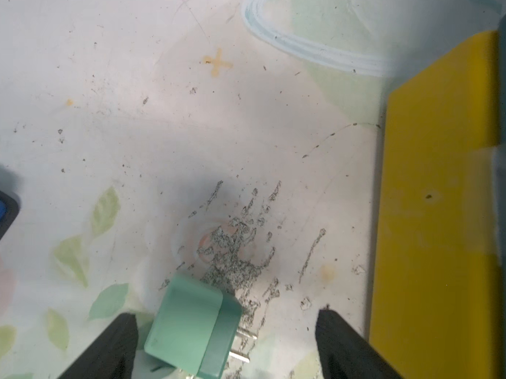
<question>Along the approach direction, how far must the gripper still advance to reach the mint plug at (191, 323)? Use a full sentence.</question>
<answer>Projected onto the approach axis, the distance from the fingertips to the mint plug at (191, 323) comes to 26 mm.</answer>
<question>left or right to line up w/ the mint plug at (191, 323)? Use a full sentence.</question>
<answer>The side of the gripper that the mint plug at (191, 323) is on is the left.</answer>
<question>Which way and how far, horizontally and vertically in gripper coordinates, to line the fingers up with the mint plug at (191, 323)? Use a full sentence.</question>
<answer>The alignment correction needed for the mint plug at (191, 323) in the gripper's own frame is 20 mm to the left and 44 mm down.</answer>
